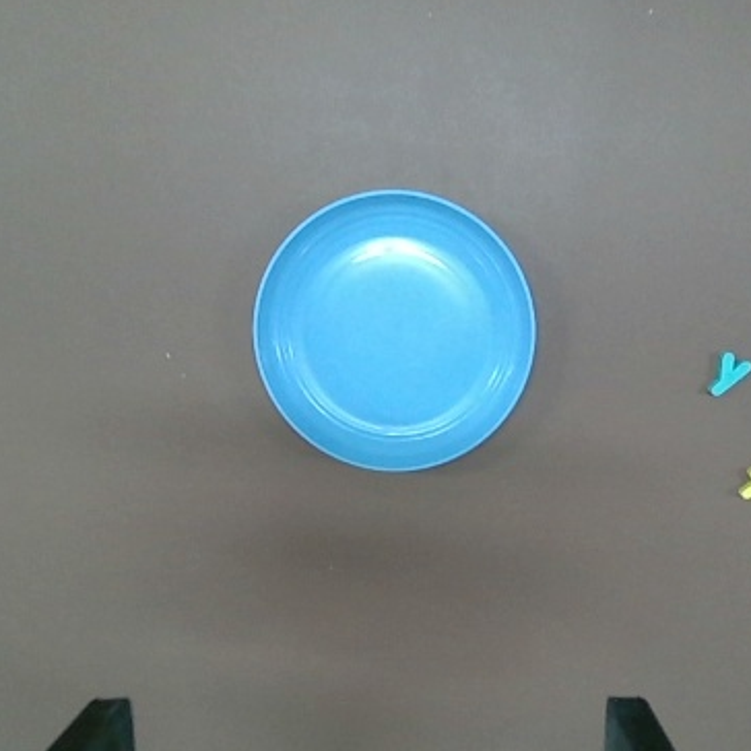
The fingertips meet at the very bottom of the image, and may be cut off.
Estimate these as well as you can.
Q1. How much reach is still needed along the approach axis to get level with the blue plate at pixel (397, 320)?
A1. 0.419 meters

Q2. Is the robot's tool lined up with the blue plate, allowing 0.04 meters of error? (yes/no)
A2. no

